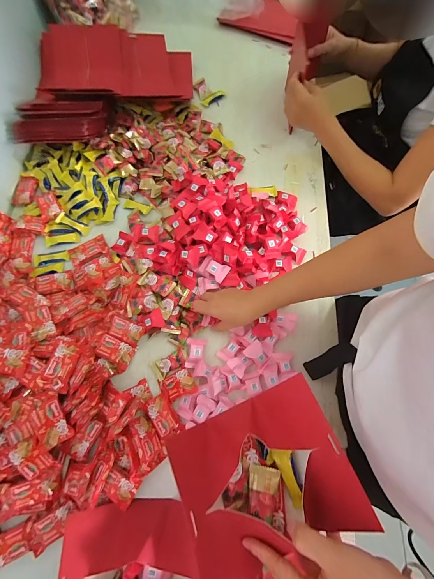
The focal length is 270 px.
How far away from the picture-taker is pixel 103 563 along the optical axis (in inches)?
14.74

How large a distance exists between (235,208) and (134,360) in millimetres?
354

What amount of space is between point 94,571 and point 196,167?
704mm

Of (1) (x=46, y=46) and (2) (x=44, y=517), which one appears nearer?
(2) (x=44, y=517)

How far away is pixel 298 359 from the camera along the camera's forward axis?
48.2 centimetres

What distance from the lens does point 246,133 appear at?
2.161 ft

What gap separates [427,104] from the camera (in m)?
0.514

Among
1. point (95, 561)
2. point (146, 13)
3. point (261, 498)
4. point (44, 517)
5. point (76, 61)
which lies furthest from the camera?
point (146, 13)

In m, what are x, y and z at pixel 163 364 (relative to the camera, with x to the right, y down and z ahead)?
(-0.095, 0.133, 0.482)

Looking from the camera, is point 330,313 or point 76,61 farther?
point 76,61

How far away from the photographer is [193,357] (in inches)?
18.89

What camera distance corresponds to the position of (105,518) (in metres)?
0.397

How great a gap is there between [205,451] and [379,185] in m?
0.586

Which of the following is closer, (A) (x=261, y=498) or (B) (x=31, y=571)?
(A) (x=261, y=498)

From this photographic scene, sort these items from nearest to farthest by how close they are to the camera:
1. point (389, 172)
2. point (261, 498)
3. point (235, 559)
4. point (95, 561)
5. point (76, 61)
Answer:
1. point (235, 559)
2. point (261, 498)
3. point (95, 561)
4. point (389, 172)
5. point (76, 61)

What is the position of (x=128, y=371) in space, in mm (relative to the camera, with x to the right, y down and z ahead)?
(-160, 147, 487)

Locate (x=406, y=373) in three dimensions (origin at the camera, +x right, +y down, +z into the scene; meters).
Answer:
(0.180, 0.080, 0.258)

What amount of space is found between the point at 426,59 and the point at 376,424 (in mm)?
648

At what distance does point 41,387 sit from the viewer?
419 millimetres

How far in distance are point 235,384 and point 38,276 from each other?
439 mm

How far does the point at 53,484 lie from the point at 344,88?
3.582ft

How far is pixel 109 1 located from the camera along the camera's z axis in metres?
0.692

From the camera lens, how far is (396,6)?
79.0cm
